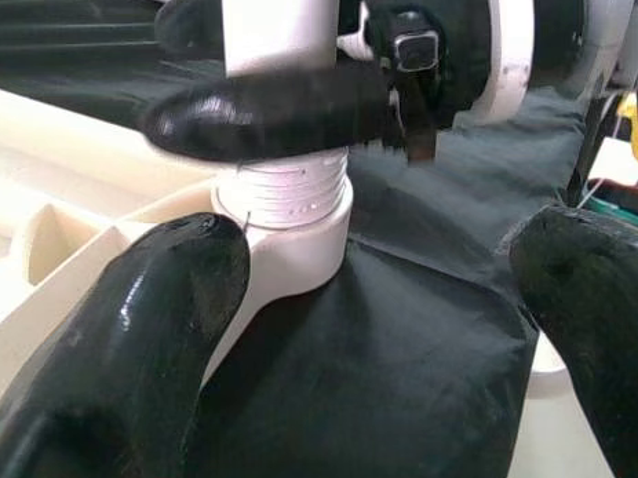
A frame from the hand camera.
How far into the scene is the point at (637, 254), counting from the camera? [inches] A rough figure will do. 3 inches
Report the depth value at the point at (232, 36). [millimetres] 165 millimetres
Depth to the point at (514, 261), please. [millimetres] 102 millimetres
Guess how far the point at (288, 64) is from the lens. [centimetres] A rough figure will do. 17 centimetres
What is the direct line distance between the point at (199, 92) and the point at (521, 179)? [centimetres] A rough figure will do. 25 centimetres
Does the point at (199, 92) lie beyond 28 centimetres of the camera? no
